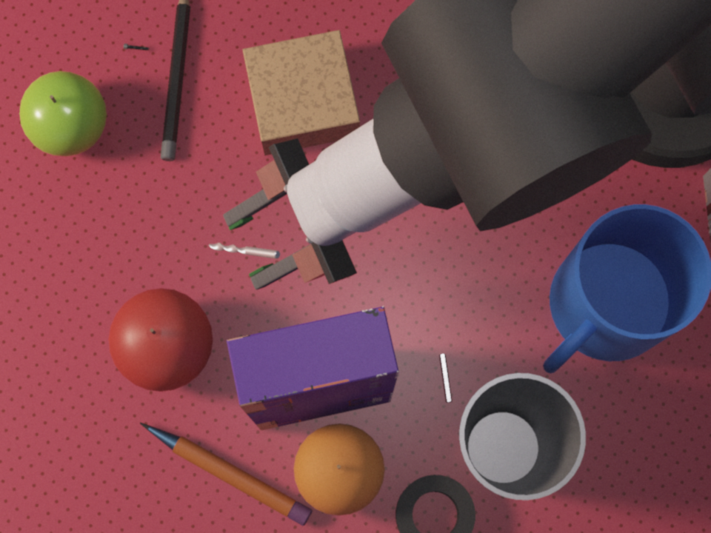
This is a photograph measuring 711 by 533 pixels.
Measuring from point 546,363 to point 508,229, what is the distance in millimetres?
128

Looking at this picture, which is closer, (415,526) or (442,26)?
(442,26)

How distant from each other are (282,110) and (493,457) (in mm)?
288

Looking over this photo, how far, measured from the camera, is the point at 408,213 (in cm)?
96.4

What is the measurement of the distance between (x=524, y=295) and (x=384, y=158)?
0.27 meters

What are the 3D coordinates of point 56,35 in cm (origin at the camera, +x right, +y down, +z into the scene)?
(-22.5, -17.4, 99.2)

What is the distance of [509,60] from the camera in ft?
2.12

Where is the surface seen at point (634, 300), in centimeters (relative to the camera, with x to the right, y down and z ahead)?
(20.1, 2.4, 94.8)

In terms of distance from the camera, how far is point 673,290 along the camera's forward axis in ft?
3.06

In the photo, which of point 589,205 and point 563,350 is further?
point 589,205

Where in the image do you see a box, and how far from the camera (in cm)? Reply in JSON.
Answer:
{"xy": [315, 369], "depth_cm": 76.1}

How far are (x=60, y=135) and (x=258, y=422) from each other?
24.8cm

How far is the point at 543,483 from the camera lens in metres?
0.85

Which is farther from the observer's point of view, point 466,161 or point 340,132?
point 340,132

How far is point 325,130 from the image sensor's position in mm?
943

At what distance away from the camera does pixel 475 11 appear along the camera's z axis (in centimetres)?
65.1

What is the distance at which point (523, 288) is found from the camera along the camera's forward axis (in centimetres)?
95.3

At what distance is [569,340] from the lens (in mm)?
852
